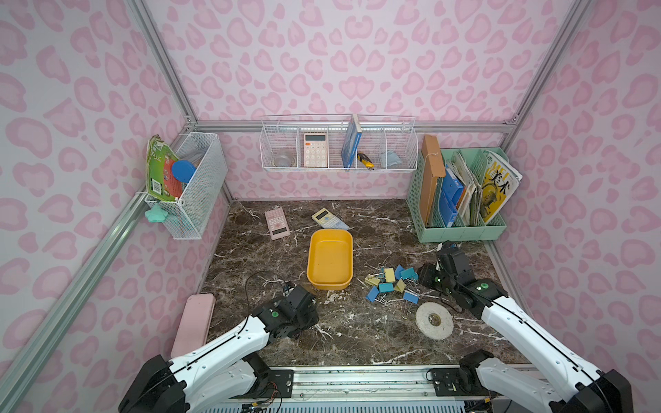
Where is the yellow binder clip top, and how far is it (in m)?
(390, 274), 0.946 m
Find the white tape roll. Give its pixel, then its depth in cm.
(440, 332), 83.4 cm
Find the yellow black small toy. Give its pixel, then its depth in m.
(362, 157), 0.980 m
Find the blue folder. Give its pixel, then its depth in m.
(451, 190), 0.984 m
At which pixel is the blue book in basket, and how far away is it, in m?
(352, 141), 0.891 m
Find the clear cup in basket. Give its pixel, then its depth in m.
(280, 161), 0.980 m
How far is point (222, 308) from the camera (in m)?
0.900
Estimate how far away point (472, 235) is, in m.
1.056
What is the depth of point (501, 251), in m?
1.096
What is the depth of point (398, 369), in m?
0.785
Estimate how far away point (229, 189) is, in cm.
122.7
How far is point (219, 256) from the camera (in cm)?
103.8
